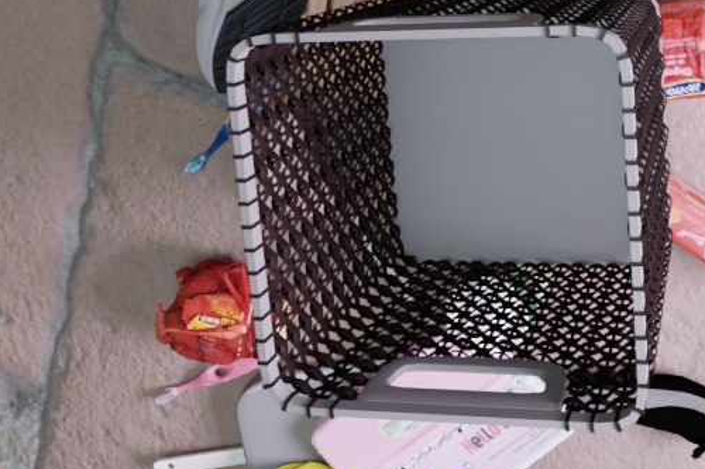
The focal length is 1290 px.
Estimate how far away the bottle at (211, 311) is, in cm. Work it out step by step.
Opposite edges: (213, 257), (213, 365)
Real size across the view ≈ 9.5 cm
Apparent size = 365 - 257 = 108 px
Depth = focal length · real size / apparent size = 1290 · 9.5 / 108 = 113.5 cm
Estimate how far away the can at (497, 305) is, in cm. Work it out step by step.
Opposite edges: (492, 264), (492, 358)
Real size across the view ≈ 7.7 cm
Apparent size = 358 - 264 = 94 px
Depth = focal length · real size / apparent size = 1290 · 7.7 / 94 = 105.7 cm
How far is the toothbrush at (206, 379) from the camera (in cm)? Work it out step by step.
Opposite edges: (153, 399), (256, 359)
Real size across the view ≈ 10.2 cm
Apparent size = √((256 - 153)² + (399 - 359)²) = 110 px
Depth = focal length · real size / apparent size = 1290 · 10.2 / 110 = 119.6 cm
